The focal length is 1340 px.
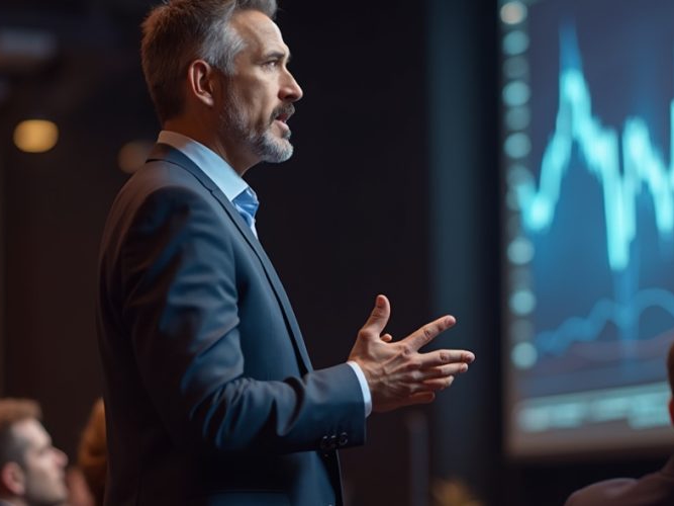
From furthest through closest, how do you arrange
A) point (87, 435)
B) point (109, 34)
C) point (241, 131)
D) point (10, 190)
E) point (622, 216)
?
1. point (10, 190)
2. point (109, 34)
3. point (622, 216)
4. point (87, 435)
5. point (241, 131)

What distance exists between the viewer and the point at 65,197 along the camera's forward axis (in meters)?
8.31

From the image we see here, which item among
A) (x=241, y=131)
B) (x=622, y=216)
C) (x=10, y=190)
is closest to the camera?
(x=241, y=131)

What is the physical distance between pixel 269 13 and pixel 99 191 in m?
5.87

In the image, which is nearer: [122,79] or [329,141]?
[329,141]

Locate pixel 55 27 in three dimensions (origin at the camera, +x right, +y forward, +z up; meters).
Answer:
(-1.48, 7.13, 1.18)

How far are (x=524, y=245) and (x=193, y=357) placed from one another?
11.1ft

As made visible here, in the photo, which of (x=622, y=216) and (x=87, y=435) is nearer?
(x=87, y=435)

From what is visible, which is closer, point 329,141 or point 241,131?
point 241,131

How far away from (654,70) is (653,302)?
76 centimetres

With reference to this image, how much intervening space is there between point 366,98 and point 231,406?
4.55 m

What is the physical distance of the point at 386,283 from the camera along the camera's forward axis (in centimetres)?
600

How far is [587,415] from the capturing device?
459cm

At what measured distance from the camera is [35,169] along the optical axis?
342 inches

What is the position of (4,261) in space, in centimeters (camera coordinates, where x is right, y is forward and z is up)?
(-223, 910, -6)

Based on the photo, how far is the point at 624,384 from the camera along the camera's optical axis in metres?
4.39

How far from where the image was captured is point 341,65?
639 centimetres

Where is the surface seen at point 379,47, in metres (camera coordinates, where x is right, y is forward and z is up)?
(0.19, 6.16, 0.94)

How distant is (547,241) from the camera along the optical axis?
4891mm

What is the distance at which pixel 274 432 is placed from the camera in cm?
180

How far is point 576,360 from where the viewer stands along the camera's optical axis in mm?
4643

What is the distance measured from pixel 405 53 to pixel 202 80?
387 cm

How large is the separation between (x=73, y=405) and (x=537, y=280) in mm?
4013
